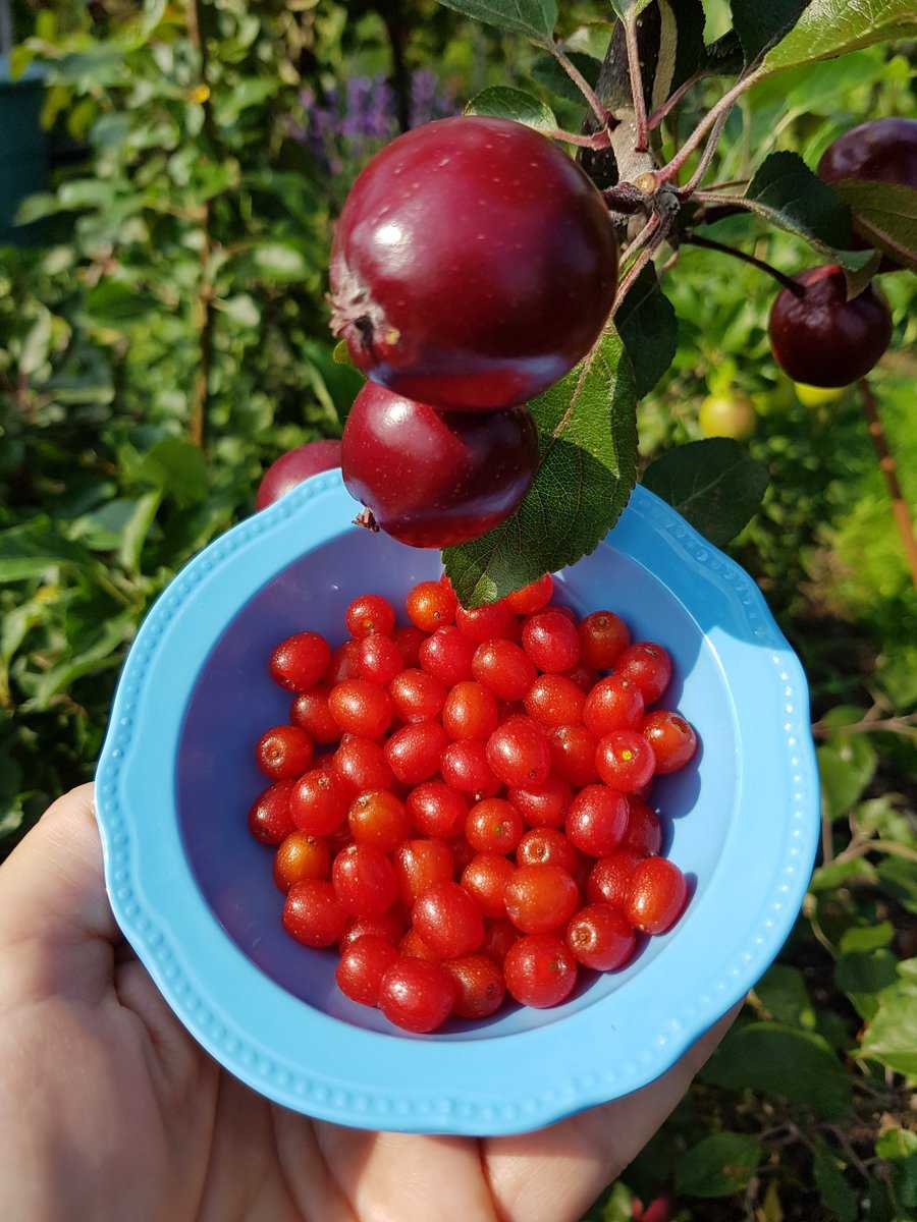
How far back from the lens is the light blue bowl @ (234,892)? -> Roughly 27 centimetres from the viewpoint.
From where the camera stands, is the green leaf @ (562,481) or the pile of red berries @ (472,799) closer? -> The green leaf is in front.
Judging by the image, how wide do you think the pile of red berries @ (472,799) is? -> Somewhere near 9 centimetres.
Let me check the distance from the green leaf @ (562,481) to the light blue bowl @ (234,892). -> I get 11 centimetres.
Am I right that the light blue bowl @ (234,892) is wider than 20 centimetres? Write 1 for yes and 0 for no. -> 0
